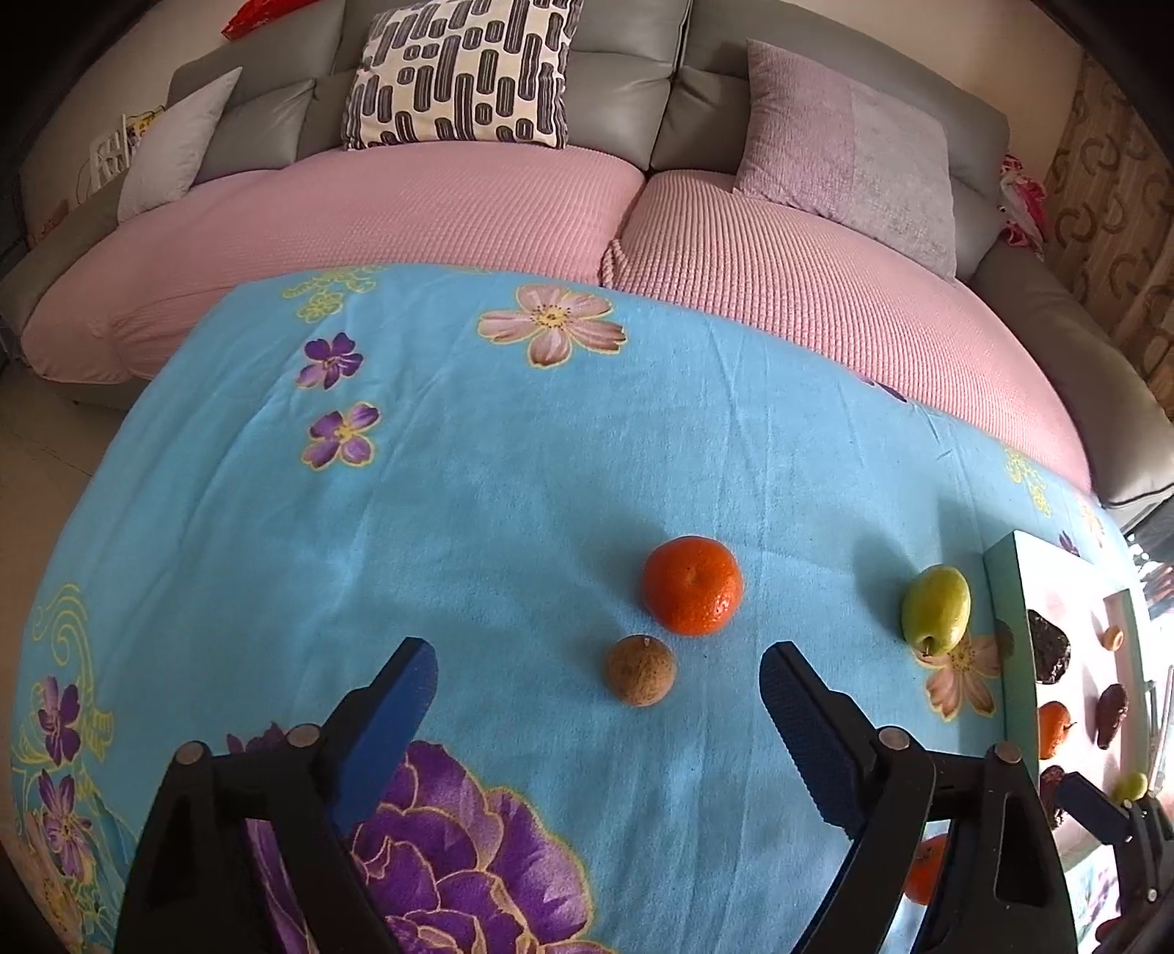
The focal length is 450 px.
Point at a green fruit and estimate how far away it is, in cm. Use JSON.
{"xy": [935, 607], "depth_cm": 16.8}
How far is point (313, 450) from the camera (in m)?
0.188
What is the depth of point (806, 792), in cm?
14.3
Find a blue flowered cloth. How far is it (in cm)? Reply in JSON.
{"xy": [365, 459], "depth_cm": 19.1}
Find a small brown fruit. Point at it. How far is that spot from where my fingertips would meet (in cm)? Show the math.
Where the fingertips would meet: at (593, 635), depth: about 13.1 cm
Small brown fruit: at (637, 667), depth: about 14.8 cm
Forward = object depth - fingertip depth = 14.8 - 13.1 = 1.7 cm
Right of the fingertips: about 1.5 cm
Down from the fingertips: about 1.6 cm
Straight-line distance = sqrt(forward^2 + right^2 + down^2) = sqrt(1.7^2 + 1.5^2 + 1.6^2) = 2.8 cm
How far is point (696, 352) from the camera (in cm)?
26.2
